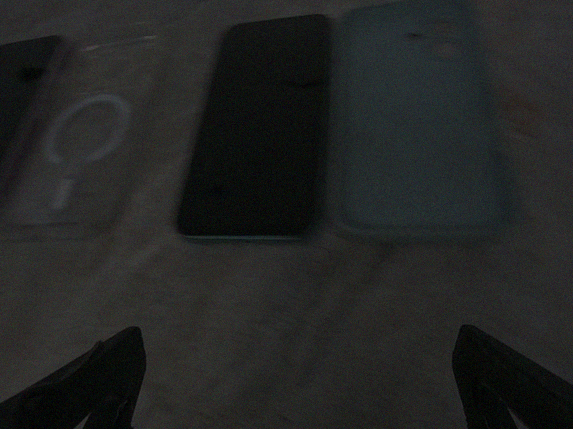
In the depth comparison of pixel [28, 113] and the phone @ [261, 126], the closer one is the phone @ [261, 126].
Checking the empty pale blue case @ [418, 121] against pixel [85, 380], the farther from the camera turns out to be the empty pale blue case @ [418, 121].
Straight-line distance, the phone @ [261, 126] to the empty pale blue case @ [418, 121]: 7.9 centimetres.
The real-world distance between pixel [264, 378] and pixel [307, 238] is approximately 5.9 centimetres.
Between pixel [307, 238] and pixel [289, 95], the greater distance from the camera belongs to pixel [289, 95].
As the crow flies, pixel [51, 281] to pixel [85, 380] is 12.9 centimetres.
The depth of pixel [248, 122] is 18.8 centimetres.
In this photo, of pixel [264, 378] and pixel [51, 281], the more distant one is pixel [51, 281].
